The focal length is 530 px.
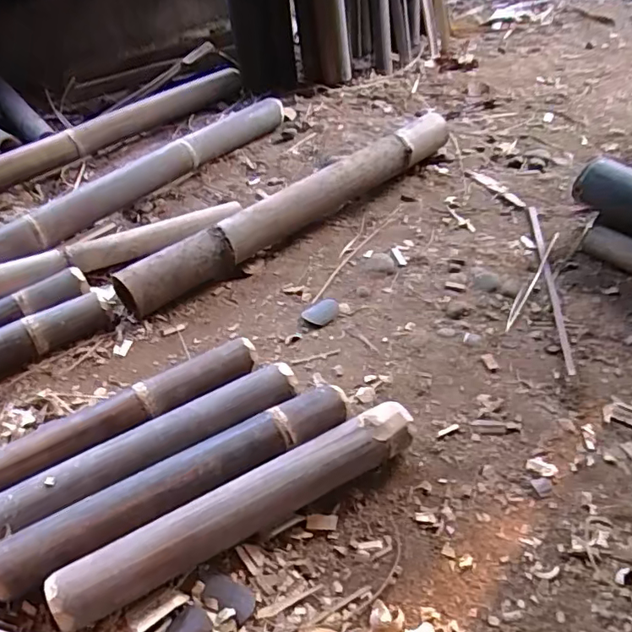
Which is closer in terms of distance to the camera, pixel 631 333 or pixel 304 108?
pixel 631 333

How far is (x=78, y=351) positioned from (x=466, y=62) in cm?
139.5

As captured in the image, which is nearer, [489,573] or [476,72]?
[489,573]

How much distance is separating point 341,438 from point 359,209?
581 millimetres

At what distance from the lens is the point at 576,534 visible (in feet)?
1.765

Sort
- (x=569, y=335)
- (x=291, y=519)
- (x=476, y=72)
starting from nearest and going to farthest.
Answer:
(x=291, y=519) < (x=569, y=335) < (x=476, y=72)

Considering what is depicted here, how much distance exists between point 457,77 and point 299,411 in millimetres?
1235

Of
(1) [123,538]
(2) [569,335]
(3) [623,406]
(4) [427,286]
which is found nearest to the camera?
(1) [123,538]

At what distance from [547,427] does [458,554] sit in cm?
19.7

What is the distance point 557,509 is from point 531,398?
5.82 inches

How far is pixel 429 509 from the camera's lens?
22.12 inches

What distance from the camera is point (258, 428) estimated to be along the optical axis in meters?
0.562

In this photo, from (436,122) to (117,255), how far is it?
0.691 meters

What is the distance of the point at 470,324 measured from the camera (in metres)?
0.771

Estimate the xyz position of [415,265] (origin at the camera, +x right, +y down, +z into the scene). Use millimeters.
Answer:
(155, -77, 868)

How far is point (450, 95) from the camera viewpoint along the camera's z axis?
1.420 meters

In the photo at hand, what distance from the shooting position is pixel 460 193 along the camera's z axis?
3.430ft

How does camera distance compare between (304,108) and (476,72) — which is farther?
(476,72)

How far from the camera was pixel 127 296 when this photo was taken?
805 millimetres

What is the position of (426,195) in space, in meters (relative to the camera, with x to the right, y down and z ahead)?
(0.204, -0.224, 1.047)

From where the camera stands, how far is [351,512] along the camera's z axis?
55.2 cm

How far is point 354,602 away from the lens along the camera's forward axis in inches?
19.07

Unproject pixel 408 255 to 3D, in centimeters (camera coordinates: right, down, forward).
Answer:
(14.7, -9.5, 88.9)
